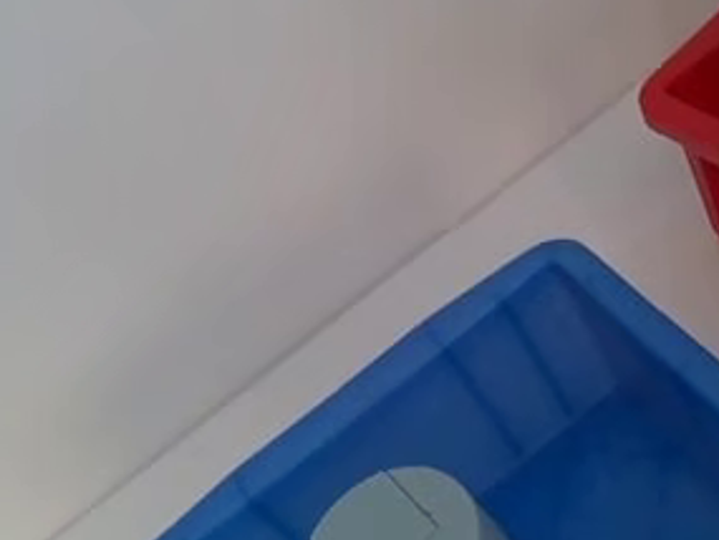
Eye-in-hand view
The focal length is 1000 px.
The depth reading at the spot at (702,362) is 0.247 m.
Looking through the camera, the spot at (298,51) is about 0.382 m away.
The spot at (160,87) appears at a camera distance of 0.367 m.
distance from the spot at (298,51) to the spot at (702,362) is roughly 0.202 m
